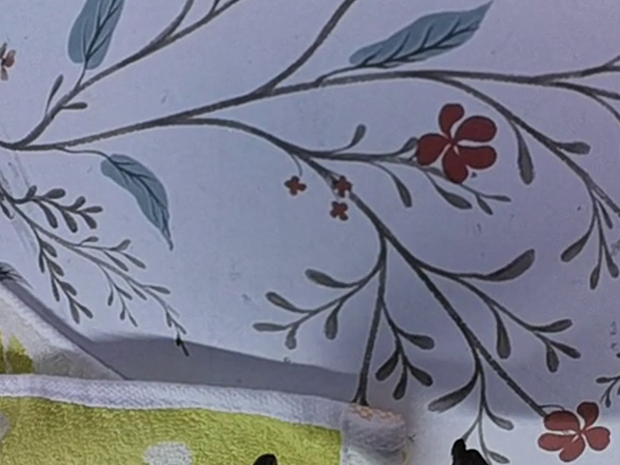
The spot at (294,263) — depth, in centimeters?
That's 10.7 centimeters.

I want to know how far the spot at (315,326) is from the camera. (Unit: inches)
Estimated at 4.3 inches.

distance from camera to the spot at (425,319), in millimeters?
The spot at (425,319) sits about 102 millimeters away.

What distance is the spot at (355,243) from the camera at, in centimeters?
10.2 centimeters or so.

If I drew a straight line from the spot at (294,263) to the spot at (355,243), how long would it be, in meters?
Just about 0.015 meters.

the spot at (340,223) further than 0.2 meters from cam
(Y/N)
N.

